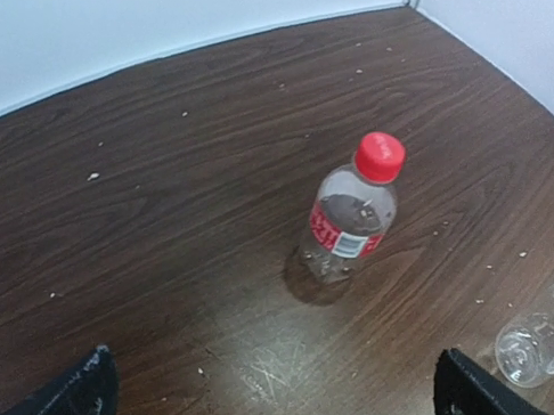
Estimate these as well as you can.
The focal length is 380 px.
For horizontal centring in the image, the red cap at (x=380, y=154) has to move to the left.
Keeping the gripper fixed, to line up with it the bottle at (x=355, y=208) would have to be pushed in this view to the left.
